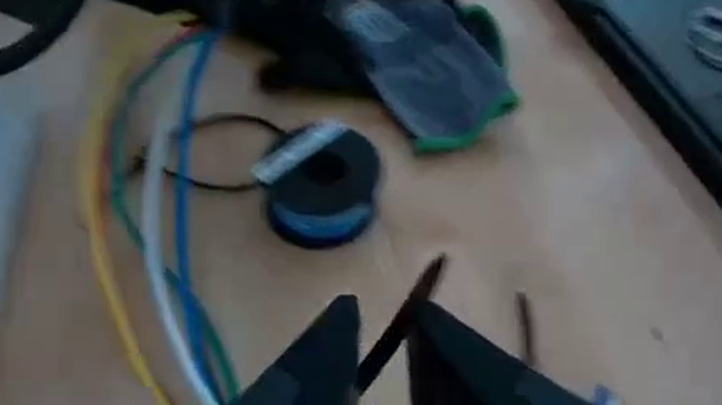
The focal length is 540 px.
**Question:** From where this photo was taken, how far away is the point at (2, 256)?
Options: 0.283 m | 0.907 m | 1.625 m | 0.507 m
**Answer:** 0.283 m

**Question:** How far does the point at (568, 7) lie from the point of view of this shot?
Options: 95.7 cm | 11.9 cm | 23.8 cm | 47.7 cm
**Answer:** 47.7 cm

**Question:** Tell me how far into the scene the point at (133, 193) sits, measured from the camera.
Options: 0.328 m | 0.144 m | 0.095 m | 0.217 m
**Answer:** 0.328 m

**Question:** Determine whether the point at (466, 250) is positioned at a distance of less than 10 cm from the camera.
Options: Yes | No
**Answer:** No

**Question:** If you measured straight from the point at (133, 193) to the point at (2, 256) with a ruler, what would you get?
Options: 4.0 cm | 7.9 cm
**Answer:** 7.9 cm

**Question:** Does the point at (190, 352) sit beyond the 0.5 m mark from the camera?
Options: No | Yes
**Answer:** No

